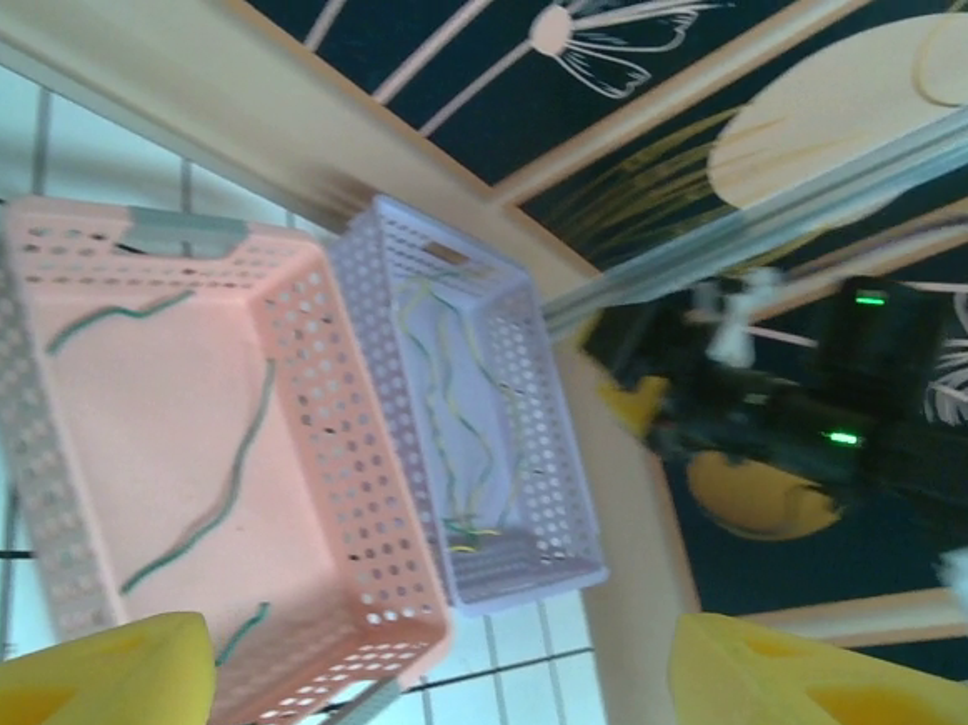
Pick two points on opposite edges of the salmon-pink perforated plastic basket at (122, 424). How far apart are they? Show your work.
Actual size ≈ 21.1 cm
Edges: (33, 535), (383, 420)
Apparent size = √((383 - 33)² + (535 - 420)²) = 368 px
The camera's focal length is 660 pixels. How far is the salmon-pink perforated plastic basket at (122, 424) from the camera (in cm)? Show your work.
Distance = focal length × actual size / apparent size = 660 × 21.1 / 368 = 37.8 cm
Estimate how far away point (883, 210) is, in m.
0.684
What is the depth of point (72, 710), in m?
0.066
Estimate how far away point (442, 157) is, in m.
0.596
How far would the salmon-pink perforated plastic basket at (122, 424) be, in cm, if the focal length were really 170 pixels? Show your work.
Distance = focal length × actual size / apparent size = 170 × 21.1 / 368 = 9.7 cm
